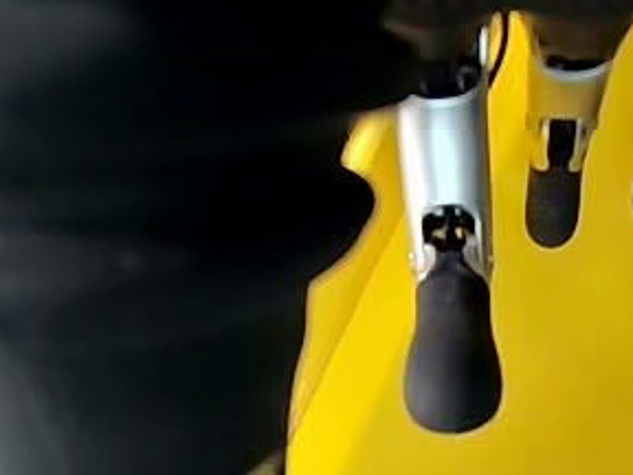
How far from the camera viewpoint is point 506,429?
7.44 inches

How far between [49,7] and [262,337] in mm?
26

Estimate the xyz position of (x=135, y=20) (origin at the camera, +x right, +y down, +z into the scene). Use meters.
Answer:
(-0.010, -0.013, 0.047)

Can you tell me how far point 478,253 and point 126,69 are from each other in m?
0.074

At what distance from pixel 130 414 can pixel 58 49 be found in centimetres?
2.6

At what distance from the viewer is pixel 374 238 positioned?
15.8 cm

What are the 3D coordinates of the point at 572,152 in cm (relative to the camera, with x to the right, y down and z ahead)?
(5.1, -1.7, 13.7)

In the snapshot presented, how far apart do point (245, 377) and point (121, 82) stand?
0.024m

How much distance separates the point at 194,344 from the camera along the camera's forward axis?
0.178 feet

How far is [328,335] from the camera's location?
0.172 metres

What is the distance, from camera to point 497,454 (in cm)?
19.1

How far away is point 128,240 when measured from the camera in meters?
0.050

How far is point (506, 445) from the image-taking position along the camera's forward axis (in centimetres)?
19.0

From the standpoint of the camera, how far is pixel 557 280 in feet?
0.583

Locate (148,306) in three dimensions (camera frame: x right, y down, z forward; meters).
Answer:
(-0.012, 0.005, 0.051)

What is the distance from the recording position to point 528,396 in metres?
0.186

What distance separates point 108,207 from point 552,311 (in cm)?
15.4
